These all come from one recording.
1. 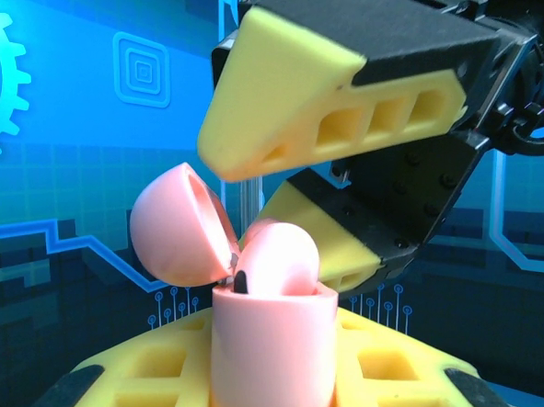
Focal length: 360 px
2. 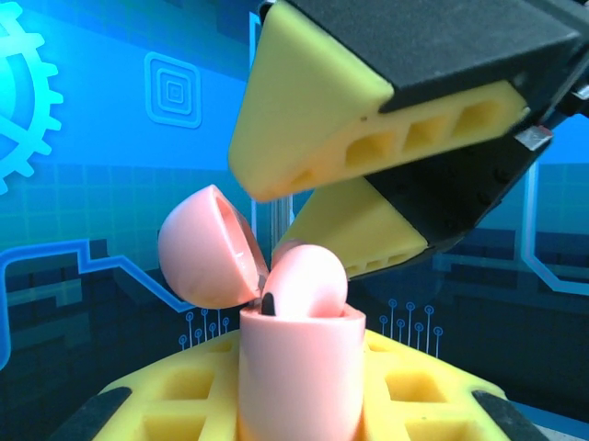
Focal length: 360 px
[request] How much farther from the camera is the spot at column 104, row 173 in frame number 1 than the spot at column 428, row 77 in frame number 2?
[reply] 509 millimeters.
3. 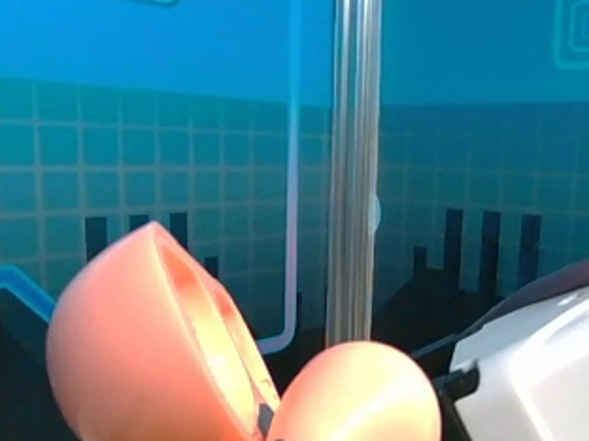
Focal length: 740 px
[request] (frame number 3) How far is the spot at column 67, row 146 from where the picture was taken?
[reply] 602 millimeters.
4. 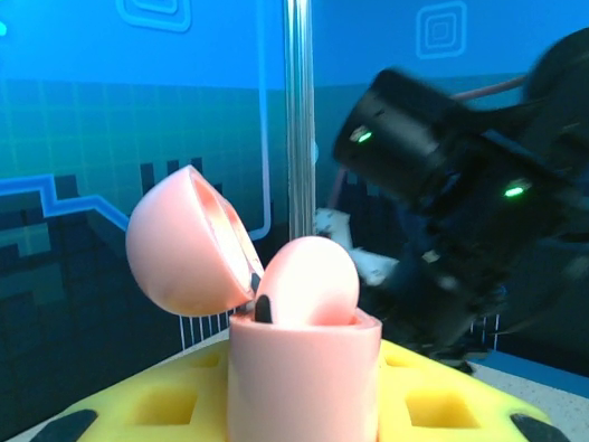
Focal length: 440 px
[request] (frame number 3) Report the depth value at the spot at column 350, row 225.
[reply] 827 millimeters.
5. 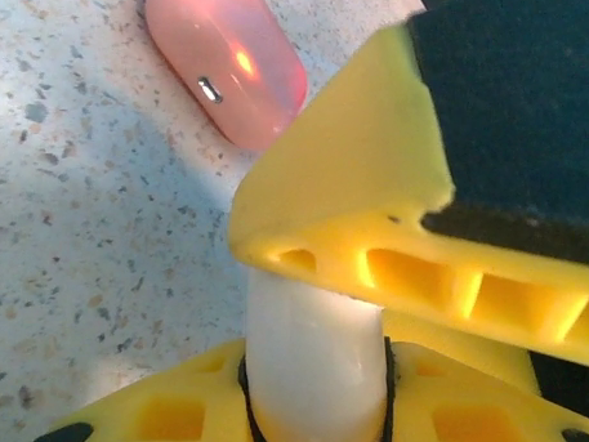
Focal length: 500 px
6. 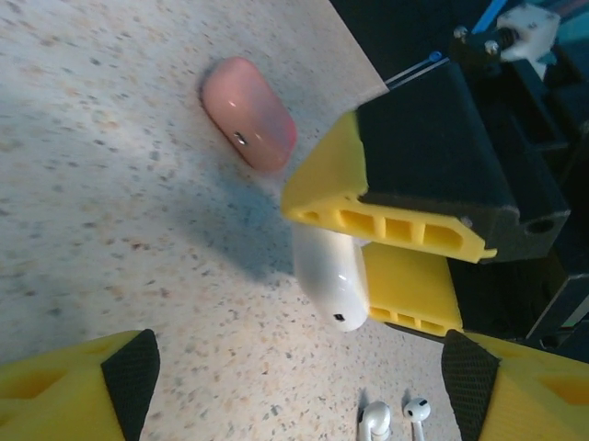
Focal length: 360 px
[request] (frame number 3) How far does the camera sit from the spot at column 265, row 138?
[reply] 759 millimeters.
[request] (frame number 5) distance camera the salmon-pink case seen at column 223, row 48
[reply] 133 millimeters.
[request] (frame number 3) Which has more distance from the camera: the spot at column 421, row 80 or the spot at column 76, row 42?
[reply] The spot at column 421, row 80.
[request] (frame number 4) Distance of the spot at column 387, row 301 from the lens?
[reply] 261 millimeters.
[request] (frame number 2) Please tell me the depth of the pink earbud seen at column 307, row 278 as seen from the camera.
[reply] 62 millimeters.
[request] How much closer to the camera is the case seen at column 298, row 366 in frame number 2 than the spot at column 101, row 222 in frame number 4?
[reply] 510 millimeters.
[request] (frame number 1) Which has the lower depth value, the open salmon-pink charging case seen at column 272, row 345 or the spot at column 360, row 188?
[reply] The open salmon-pink charging case seen at column 272, row 345.
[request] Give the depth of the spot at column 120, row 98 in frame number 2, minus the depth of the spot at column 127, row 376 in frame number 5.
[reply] 441 millimeters.
